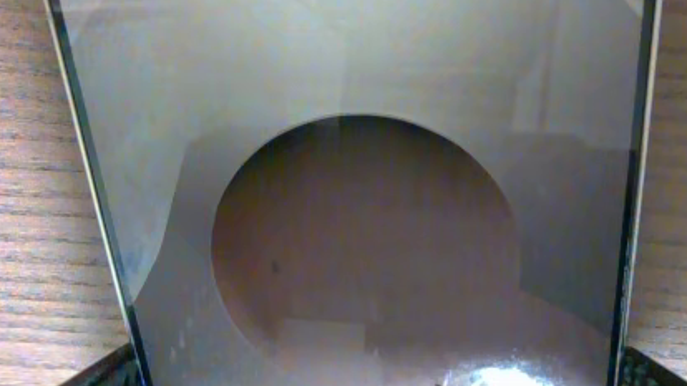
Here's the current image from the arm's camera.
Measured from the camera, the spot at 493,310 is 84 mm away.
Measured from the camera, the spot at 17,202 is 92 mm away.
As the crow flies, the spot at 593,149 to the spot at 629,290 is 28 mm.
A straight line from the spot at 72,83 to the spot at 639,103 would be 80 mm long.
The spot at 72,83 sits 79 mm from the camera.
